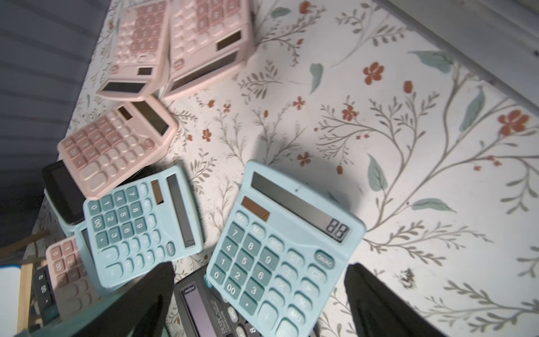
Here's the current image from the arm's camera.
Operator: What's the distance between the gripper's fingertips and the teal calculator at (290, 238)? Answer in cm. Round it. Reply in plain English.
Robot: From the end effector fingertips to the teal calculator at (290, 238) it is 10 cm.
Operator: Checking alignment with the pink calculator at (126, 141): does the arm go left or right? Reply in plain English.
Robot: In the photo, the pink calculator at (126, 141) is found to the left of the gripper.
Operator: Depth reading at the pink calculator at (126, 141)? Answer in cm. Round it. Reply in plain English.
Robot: In this image, the depth of the pink calculator at (126, 141) is roughly 28 cm.
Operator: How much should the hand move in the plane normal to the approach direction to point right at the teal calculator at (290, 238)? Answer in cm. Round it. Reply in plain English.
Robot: To center the teal calculator at (290, 238) on the tool axis, the gripper moves 3 cm right and 5 cm down.
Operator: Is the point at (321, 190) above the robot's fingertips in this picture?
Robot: Yes.
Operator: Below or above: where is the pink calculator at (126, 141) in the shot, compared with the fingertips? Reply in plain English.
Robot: The pink calculator at (126, 141) appears above the fingertips in the shot.
